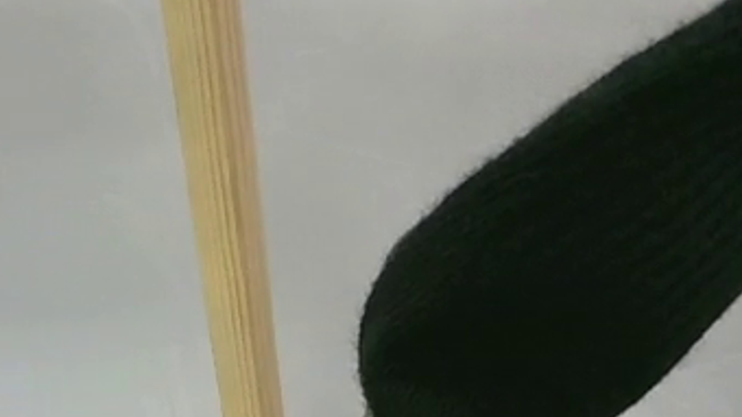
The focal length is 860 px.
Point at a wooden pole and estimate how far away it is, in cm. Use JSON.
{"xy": [241, 311], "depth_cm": 23.8}
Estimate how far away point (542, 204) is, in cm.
10.4
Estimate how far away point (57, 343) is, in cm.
39.1
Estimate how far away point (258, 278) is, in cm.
24.2
